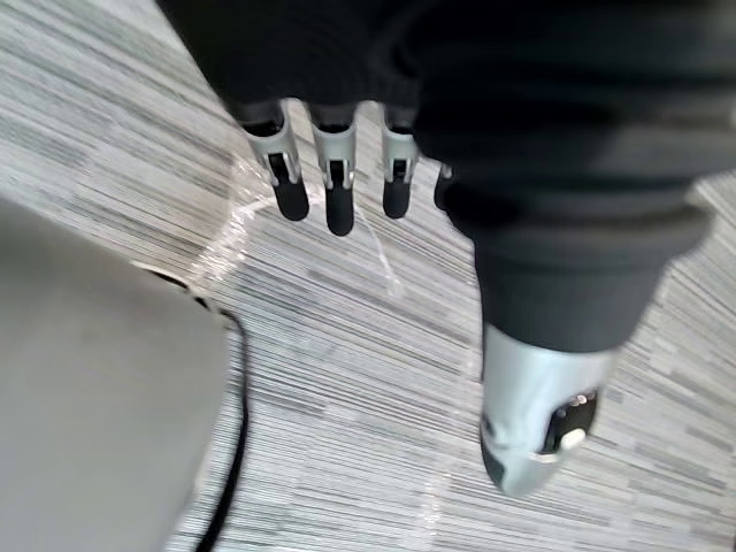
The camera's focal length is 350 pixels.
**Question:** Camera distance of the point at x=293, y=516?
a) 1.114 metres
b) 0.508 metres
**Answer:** b) 0.508 metres

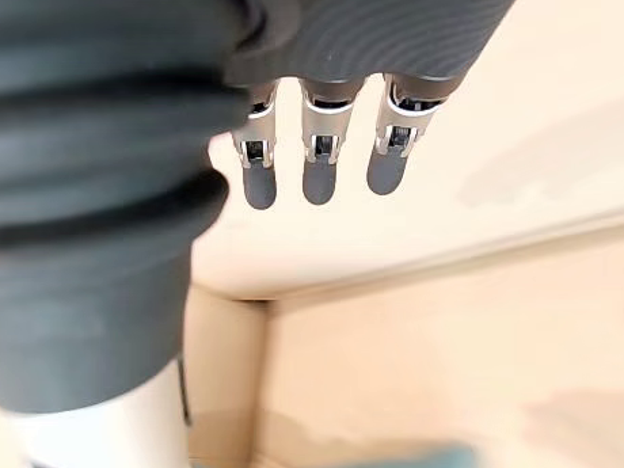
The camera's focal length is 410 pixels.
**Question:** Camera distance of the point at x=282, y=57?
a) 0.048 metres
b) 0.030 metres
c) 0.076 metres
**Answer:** c) 0.076 metres

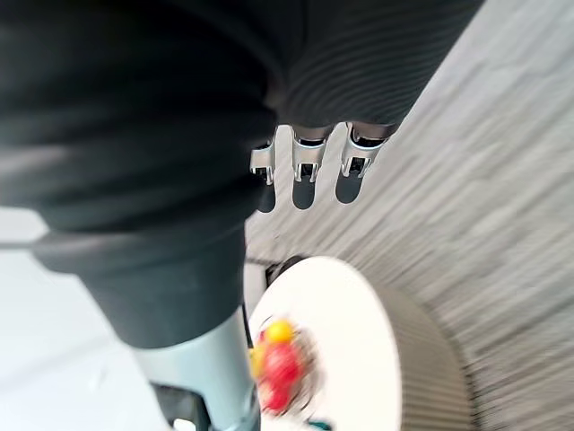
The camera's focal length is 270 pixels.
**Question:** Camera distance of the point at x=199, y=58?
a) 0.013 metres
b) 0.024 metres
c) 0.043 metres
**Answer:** c) 0.043 metres

